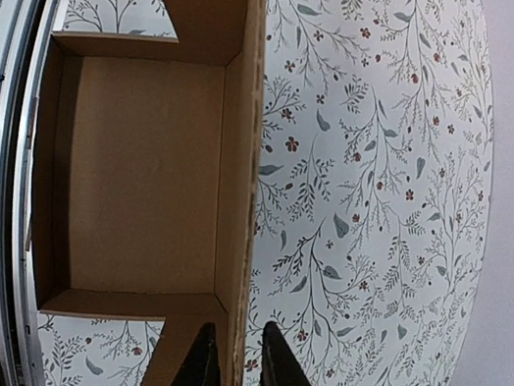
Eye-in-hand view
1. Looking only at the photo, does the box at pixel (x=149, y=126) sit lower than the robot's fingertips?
No
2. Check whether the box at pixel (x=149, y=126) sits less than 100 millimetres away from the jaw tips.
No
